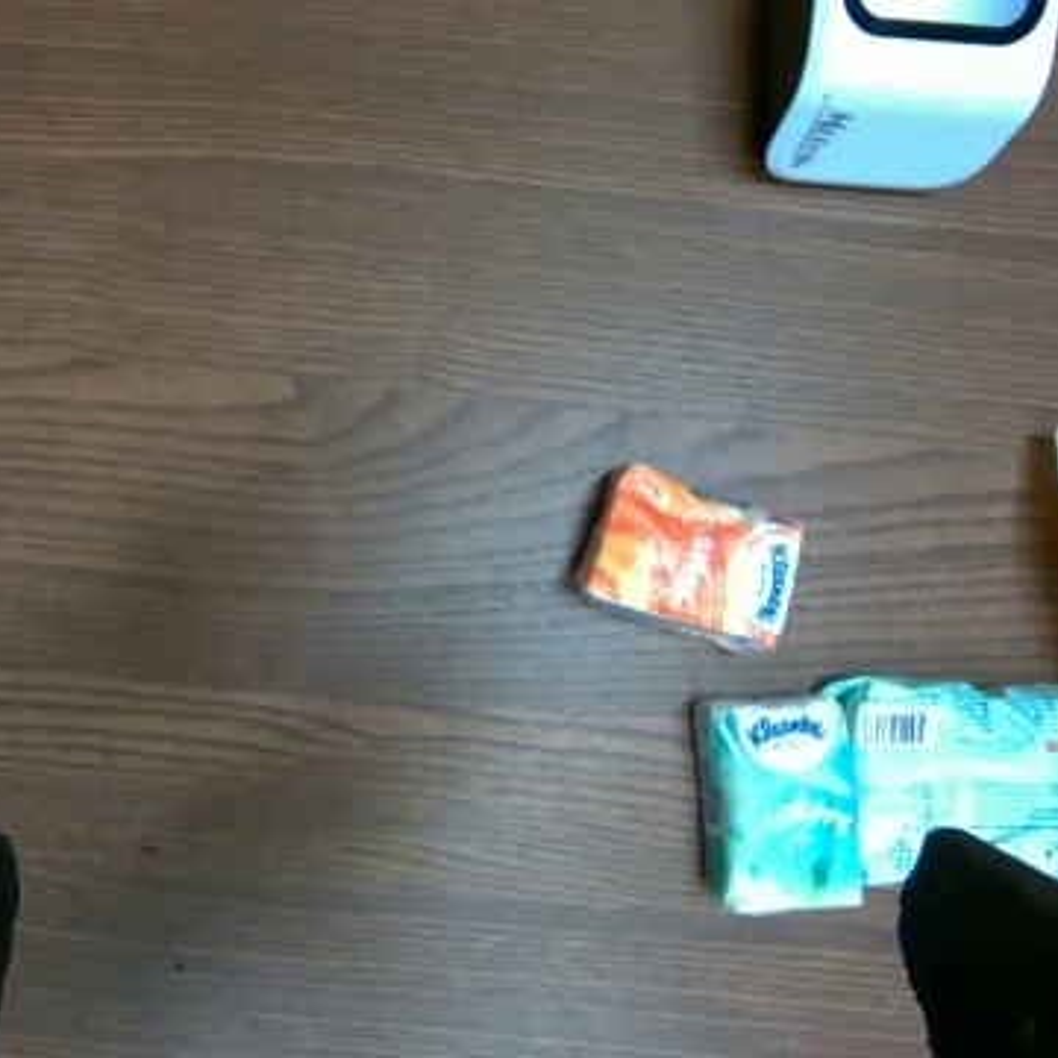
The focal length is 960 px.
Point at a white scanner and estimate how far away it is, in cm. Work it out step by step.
Pixel: (912, 92)
Opposite edges: (777, 95), (1041, 95)
Apparent size = 1041 - 777 = 264 px
Actual size ~ 9.2 cm
Distance = focal length * actual size / apparent size = 960 * 9.2 / 264 = 33.5 cm
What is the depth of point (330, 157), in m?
0.38
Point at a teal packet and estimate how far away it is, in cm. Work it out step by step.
Pixel: (771, 745)
Opposite edges: (772, 704), (787, 909)
Apparent size = sqrt((787 - 772)**2 + (909 - 704)**2) = 206 px
Actual size ~ 7.4 cm
Distance = focal length * actual size / apparent size = 960 * 7.4 / 206 = 34.5 cm
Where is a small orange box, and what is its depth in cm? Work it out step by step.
Pixel: (692, 559)
Opposite edges: (600, 526), (790, 596)
Apparent size = sqrt((790 - 600)**2 + (596 - 526)**2) = 202 px
Actual size ~ 7.5 cm
Distance = focal length * actual size / apparent size = 960 * 7.5 / 202 = 35.6 cm
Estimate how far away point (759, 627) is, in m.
0.35
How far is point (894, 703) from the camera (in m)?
0.36
